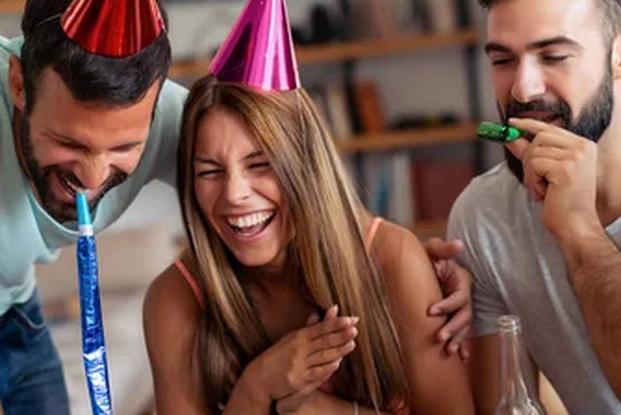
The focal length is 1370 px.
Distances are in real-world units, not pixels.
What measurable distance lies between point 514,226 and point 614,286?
35 cm

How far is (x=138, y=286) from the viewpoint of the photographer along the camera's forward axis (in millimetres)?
5843

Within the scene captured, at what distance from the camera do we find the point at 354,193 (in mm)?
2205

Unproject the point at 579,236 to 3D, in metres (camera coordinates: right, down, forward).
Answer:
(0.39, 0.04, 2.03)

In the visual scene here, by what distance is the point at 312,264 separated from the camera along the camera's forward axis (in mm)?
2128

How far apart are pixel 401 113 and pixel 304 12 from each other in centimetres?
66

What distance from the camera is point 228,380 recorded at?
7.12 feet

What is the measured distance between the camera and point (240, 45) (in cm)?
209

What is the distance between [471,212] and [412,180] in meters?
3.94

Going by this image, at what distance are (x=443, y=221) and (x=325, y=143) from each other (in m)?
4.14

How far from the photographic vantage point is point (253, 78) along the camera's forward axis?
208cm

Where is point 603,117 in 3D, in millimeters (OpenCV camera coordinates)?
(464, -143, 2189)

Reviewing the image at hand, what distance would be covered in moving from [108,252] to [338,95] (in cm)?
129

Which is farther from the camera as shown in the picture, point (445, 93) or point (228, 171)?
point (445, 93)

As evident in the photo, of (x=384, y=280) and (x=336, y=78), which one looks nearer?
(x=384, y=280)

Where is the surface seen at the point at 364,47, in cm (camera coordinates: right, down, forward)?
(24, -72, 617)

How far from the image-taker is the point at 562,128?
2159 millimetres

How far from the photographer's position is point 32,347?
2.63 metres

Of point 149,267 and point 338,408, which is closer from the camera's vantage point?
point 338,408

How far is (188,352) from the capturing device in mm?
2171

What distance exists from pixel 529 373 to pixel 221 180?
60 cm
